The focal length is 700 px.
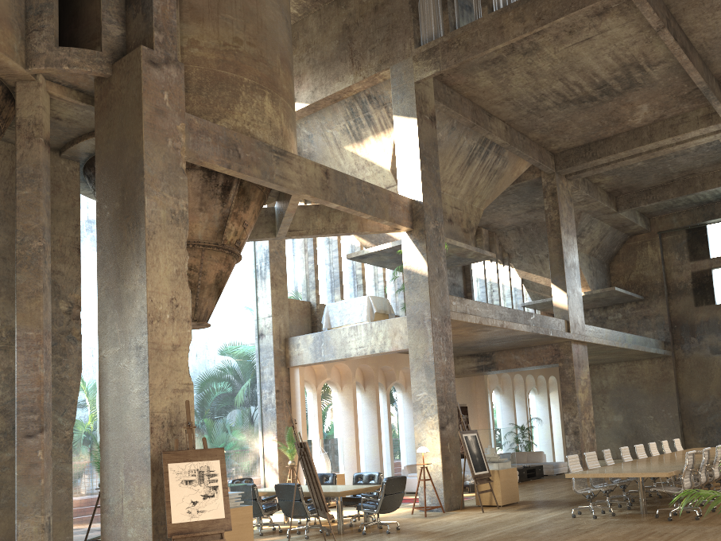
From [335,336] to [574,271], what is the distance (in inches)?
329

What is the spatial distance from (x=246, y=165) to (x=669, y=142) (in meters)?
12.8

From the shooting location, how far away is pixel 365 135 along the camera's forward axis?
55.9 feet

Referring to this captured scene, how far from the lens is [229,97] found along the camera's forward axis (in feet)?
37.5

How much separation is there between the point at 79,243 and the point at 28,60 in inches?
130

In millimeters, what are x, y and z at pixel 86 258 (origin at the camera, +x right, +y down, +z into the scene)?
(-18600, -771, 48319)

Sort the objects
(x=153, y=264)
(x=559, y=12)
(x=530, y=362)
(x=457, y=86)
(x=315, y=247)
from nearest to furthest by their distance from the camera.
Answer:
1. (x=153, y=264)
2. (x=559, y=12)
3. (x=457, y=86)
4. (x=315, y=247)
5. (x=530, y=362)

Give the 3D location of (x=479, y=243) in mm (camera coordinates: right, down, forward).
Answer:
(4332, -978, 25539)

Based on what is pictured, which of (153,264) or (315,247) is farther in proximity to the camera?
(315,247)

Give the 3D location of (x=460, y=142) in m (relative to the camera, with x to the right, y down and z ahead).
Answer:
(2.57, -3.23, 18.31)

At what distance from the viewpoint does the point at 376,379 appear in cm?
1900

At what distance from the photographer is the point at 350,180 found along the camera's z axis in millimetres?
13194

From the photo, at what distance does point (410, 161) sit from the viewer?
584 inches

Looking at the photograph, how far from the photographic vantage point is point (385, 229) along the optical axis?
14.5m

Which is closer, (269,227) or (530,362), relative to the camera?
(269,227)

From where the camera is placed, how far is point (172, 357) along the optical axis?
329 inches

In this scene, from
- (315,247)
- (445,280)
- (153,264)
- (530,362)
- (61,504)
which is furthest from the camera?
(530,362)

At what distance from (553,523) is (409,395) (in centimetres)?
991

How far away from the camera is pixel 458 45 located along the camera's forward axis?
1448 cm

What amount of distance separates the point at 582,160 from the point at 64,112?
14365mm

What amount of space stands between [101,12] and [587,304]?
22.3 m

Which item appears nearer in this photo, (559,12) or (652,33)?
(559,12)

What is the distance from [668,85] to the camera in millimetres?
17037
